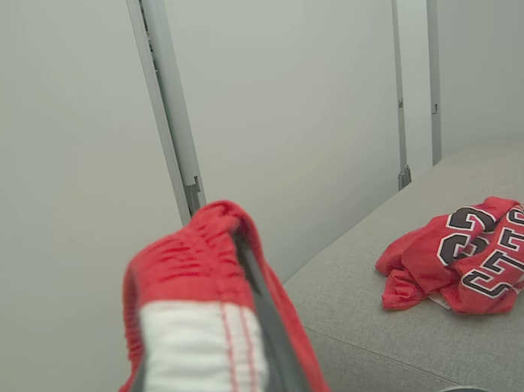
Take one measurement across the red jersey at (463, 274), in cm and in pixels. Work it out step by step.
Physical size ≈ 12.9 cm
Edges: (461, 314), (467, 206)
Size in the image = √((467 - 461)² + (314 - 206)²) = 108 px
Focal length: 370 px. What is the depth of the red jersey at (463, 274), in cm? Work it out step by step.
Depth = focal length × physical size / size in the image = 370 × 12.9 / 108 = 44.2 cm
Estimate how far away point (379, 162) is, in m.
1.380
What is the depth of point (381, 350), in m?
0.430
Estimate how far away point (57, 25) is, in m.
0.545
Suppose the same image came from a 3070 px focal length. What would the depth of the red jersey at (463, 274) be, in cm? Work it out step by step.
Depth = focal length × physical size / size in the image = 3070 × 12.9 / 108 = 366.7 cm
